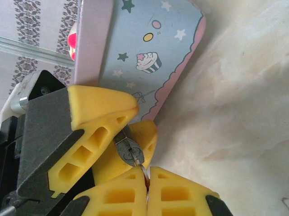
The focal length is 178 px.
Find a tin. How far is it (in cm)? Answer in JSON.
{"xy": [149, 49], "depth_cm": 11.5}
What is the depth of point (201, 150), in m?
0.13
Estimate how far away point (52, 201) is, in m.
0.09
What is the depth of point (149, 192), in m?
0.07
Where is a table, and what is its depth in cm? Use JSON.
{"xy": [243, 112], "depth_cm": 10.6}
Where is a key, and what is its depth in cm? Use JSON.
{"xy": [130, 152], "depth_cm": 10.7}
